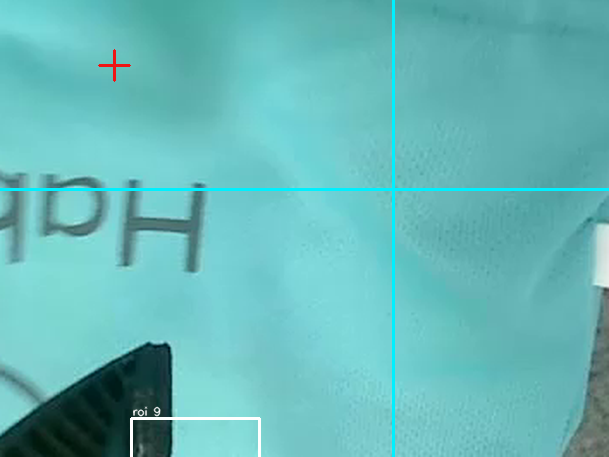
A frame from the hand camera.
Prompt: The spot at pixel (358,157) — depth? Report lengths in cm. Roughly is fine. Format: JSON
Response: {"estimate_cm": 16}

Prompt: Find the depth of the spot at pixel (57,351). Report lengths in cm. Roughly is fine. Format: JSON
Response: {"estimate_cm": 18}

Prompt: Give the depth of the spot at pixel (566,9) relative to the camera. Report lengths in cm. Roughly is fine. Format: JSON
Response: {"estimate_cm": 17}

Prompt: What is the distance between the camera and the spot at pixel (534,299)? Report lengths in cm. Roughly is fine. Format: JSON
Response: {"estimate_cm": 19}

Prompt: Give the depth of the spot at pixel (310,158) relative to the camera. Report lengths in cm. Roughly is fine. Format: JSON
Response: {"estimate_cm": 17}

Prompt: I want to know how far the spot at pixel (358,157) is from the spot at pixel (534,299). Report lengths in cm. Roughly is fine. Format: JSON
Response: {"estimate_cm": 6}

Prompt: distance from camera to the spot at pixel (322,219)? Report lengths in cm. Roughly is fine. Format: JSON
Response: {"estimate_cm": 17}

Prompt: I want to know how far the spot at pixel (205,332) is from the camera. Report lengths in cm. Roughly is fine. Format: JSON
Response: {"estimate_cm": 18}

